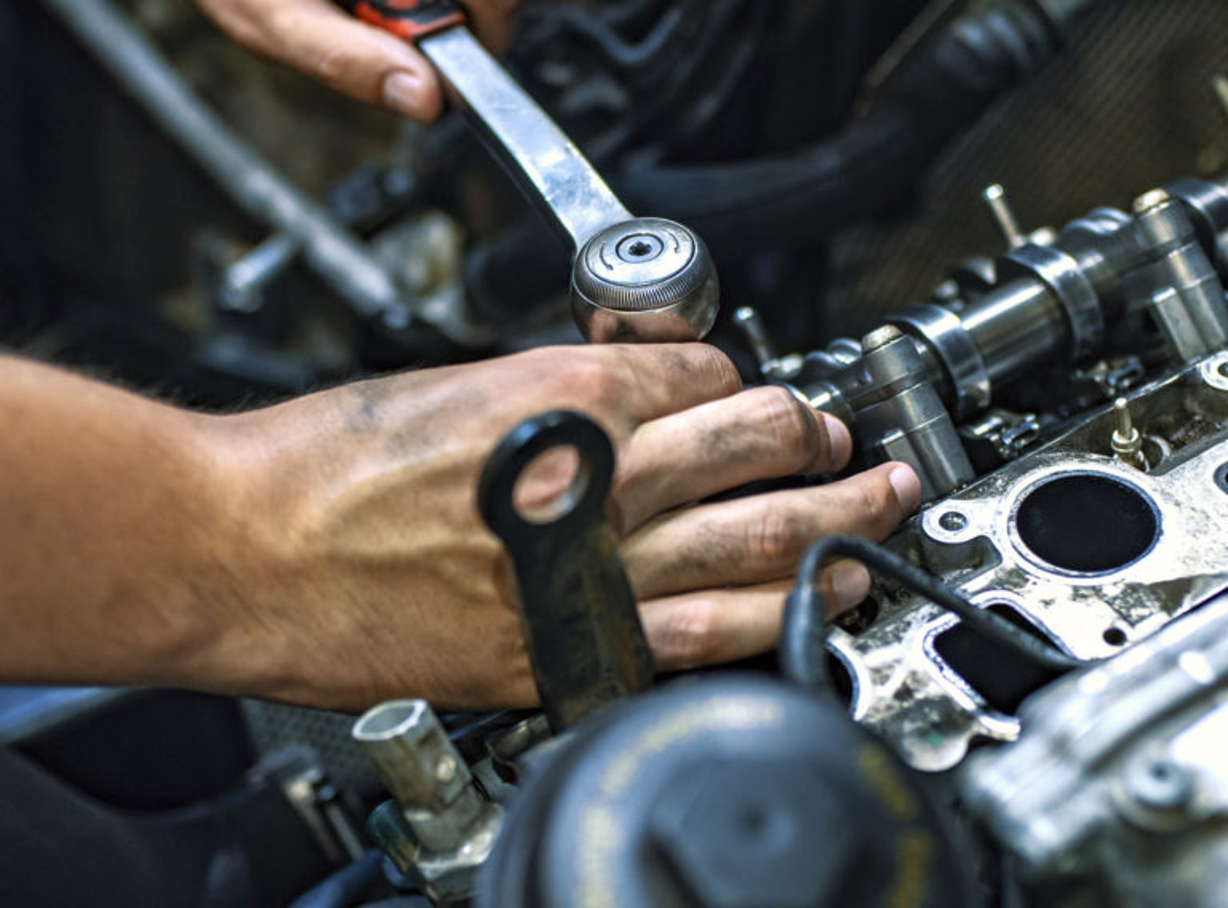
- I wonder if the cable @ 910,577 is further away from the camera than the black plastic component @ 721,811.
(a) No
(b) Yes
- b
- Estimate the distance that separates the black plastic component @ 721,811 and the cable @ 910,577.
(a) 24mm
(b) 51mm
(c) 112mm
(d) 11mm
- c
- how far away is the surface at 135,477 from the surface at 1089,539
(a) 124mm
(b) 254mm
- b
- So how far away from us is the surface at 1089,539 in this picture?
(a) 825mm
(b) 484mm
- b
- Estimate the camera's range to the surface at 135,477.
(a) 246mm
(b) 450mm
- b
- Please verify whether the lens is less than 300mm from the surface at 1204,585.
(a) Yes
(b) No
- b
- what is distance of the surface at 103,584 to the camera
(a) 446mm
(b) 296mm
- a
